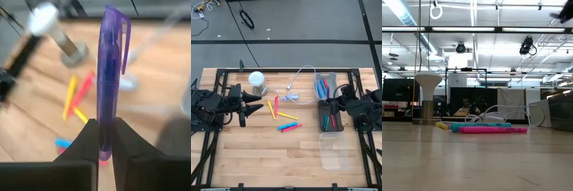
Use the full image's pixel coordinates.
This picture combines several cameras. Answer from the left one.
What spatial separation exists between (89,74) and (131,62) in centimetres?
12.6

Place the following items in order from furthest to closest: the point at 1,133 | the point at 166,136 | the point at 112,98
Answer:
1. the point at 1,133
2. the point at 166,136
3. the point at 112,98

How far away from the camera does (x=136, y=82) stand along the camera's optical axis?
0.415 m

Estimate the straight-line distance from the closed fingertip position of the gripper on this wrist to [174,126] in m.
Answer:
0.220

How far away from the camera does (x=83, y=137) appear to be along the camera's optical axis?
3.01 inches

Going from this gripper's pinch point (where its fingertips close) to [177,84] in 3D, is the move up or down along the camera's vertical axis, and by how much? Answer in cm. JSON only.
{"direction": "up", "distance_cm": 4.3}

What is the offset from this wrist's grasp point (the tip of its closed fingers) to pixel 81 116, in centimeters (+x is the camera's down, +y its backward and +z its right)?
(3.5, -33.5, -4.1)

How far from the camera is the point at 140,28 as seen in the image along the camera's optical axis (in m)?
0.493

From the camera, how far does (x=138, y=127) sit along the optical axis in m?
0.377

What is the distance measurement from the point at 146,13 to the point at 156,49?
124mm

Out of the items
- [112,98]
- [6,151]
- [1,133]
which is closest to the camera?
[112,98]

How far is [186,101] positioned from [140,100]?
0.125 m

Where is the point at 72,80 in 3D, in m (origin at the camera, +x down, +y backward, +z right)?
(-0.045, -0.517, -0.069)

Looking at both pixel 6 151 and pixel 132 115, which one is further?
pixel 6 151

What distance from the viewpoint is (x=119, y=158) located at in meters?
0.076

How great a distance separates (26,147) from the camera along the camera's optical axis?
1.628 feet

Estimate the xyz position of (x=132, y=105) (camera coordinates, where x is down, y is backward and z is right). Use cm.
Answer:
(2.4, -40.5, 8.5)

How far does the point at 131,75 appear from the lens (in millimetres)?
418

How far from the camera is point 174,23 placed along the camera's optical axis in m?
0.447

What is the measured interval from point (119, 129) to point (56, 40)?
0.465 metres

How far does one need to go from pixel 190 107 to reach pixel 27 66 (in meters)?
0.597

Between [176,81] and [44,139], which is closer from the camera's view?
[176,81]

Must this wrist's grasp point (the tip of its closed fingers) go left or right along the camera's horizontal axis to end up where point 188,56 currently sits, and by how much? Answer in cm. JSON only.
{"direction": "right", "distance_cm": 20.2}

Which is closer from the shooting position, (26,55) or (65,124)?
(65,124)

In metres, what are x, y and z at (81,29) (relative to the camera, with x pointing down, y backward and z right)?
(-0.236, -0.617, -0.051)

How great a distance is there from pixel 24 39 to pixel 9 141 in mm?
475

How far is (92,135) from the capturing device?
0.078m
